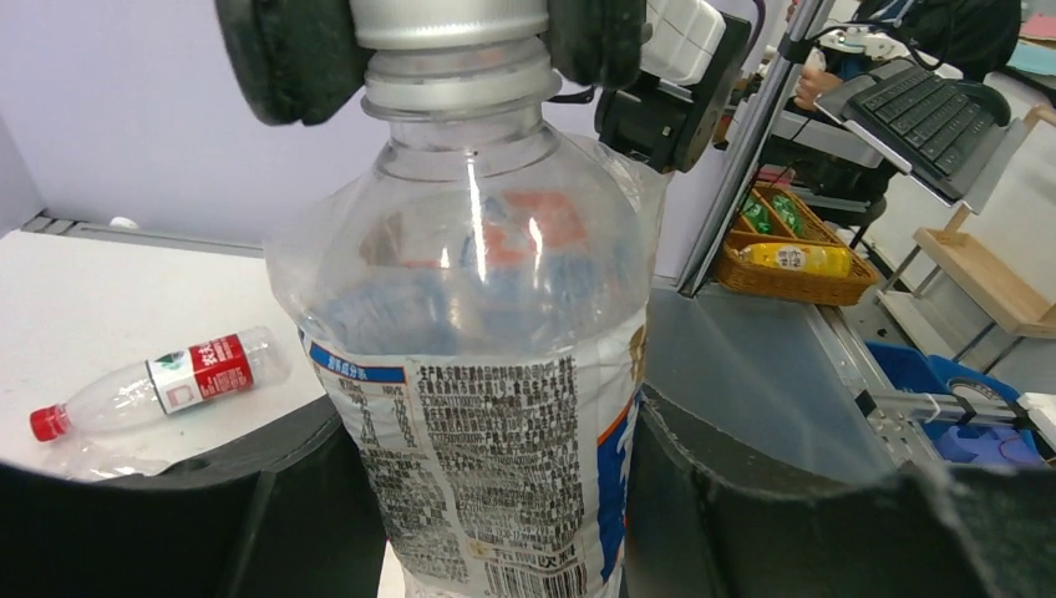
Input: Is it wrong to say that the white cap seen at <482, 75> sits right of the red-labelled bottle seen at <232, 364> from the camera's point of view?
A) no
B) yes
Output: A)
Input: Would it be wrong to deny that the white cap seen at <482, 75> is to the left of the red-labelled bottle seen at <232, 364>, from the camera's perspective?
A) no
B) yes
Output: A)
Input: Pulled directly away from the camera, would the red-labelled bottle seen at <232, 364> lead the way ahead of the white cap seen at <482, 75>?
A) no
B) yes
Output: B)
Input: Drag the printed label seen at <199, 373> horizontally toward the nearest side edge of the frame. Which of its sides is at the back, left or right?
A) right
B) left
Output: A)
